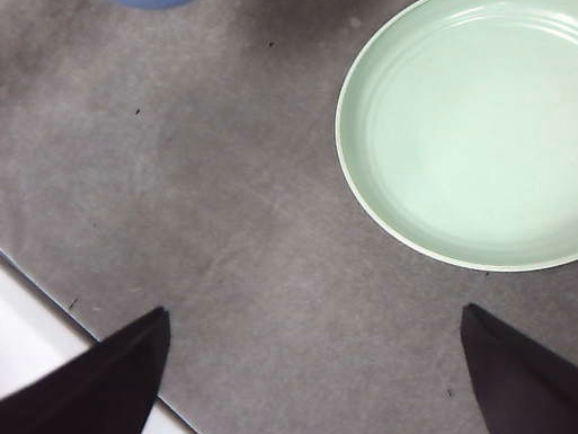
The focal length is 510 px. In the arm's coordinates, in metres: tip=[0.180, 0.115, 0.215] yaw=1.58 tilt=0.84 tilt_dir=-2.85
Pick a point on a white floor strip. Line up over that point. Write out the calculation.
White floor strip: pixel (12, 326)
Spot straight below the gripper: (415, 387)
Error right in the picture ~ -0.287 m
Error up in the picture ~ 0.046 m
Picture right, in the arm's axes = (cos(yaw), sin(yaw)) = (cos(1.58), sin(1.58)) = (-0.009, 1.000)
Picture up, in the arm's axes = (-sin(yaw), cos(yaw)) = (-1.000, -0.009)
Move = error right * picture right + error up * picture up = -0.287 * (-0.009, 1.000) + 0.046 * (-1.000, -0.009) = (-0.043, -0.287) m
Target = tip + move = (0.180, 0.115) + (-0.043, -0.287) = (0.137, -0.172) m
Distance to move = sqrt((-0.043)**2 + (-0.287)**2) = 0.290 m
Lined up already (within 0.02 m)? 0.290 >= 0.02, so no
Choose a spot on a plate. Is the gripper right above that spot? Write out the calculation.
Plate: pixel (503, 117)
Spot straight below the gripper: (415, 387)
Error right in the picture ~ 0.070 m
Error up in the picture ~ 0.162 m
Picture right, in the arm's axes = (cos(yaw), sin(yaw)) = (cos(1.58), sin(1.58)) = (-0.009, 1.000)
Picture up, in the arm's axes = (-sin(yaw), cos(yaw)) = (-1.000, -0.009)
Move = error right * picture right + error up * picture up = 0.070 * (-0.009, 1.000) + 0.162 * (-1.000, -0.009) = (-0.163, 0.069) m
Target = tip + move = (0.180, 0.115) + (-0.163, 0.069) = (0.017, 0.184) m
Distance to move = sqrt((-0.163)**2 + 0.069**2) = 0.177 m
Lined up (within 0.02 m)? 0.177 >= 0.02, so no
